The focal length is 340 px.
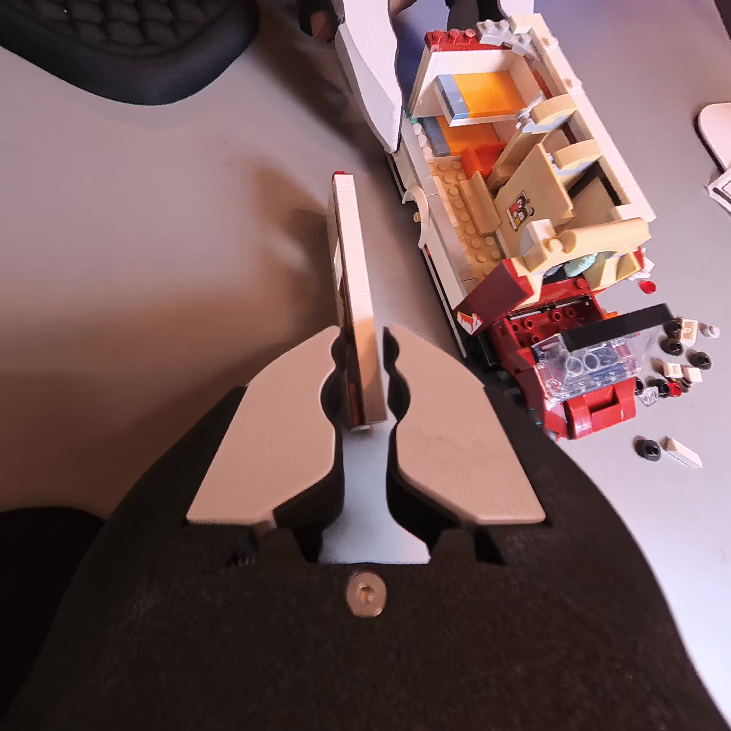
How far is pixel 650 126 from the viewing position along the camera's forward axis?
0.251m

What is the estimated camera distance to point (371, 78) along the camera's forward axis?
158 mm

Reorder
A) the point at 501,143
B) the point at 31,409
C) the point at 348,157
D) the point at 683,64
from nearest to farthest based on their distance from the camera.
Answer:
the point at 31,409 < the point at 501,143 < the point at 348,157 < the point at 683,64

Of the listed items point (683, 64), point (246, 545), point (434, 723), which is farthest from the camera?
point (683, 64)

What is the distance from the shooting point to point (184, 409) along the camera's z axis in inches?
5.90

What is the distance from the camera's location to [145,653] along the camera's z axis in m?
0.046

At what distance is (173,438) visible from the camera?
0.147 meters

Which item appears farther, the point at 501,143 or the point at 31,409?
the point at 501,143

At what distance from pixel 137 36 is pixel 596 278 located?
25.4 cm

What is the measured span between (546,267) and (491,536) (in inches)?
4.12

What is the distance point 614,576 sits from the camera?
0.057 meters

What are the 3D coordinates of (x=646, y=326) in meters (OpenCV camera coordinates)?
(0.106, -0.015, 0.129)

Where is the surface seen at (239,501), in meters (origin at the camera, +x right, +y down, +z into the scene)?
(-0.024, 0.026, 0.067)

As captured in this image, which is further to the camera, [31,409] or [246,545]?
[31,409]

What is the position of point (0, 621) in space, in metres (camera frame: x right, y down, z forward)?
(-0.111, 0.078, 0.109)

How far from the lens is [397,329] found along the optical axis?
12.2cm

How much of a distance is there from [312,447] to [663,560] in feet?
0.644

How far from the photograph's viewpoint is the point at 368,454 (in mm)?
159

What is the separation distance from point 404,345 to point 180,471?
71 millimetres

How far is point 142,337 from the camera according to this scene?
154mm

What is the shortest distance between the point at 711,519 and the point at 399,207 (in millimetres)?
233
